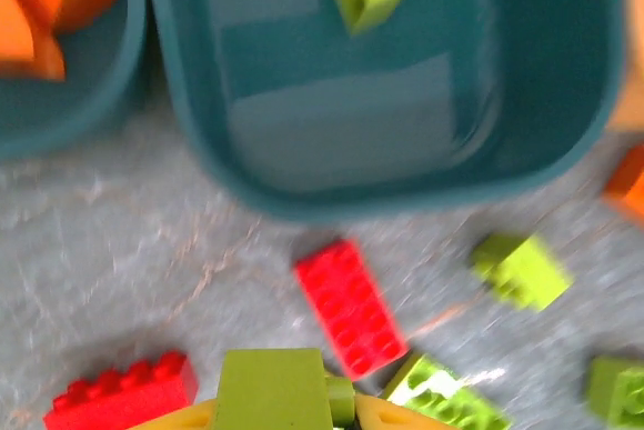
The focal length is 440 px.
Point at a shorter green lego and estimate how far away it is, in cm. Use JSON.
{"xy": [615, 389], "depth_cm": 22.2}
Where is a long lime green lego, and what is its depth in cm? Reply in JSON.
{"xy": [423, 387], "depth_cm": 22.7}
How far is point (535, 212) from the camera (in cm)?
23.0
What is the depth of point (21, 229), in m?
0.213
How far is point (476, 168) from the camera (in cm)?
20.9
